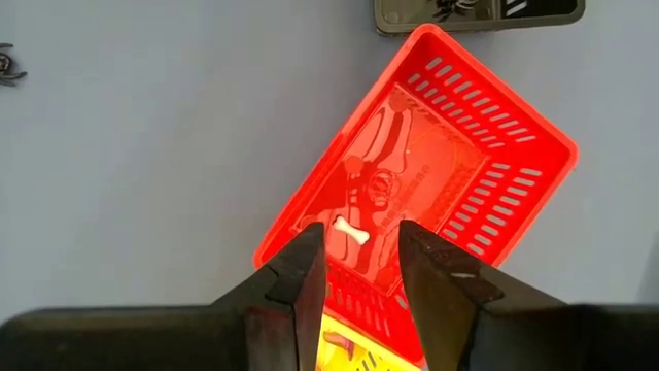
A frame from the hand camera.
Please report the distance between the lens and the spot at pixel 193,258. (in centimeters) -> Its depth is about 22.2 centimeters.
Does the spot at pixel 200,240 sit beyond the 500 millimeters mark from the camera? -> No
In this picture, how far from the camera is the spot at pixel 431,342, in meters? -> It's roughly 0.080 meters from the lens.
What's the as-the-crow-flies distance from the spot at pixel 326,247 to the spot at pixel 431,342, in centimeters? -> Around 14.8 centimeters.
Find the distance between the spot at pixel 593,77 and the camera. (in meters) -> Looks like 0.237 meters.
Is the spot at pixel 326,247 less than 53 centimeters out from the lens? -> Yes
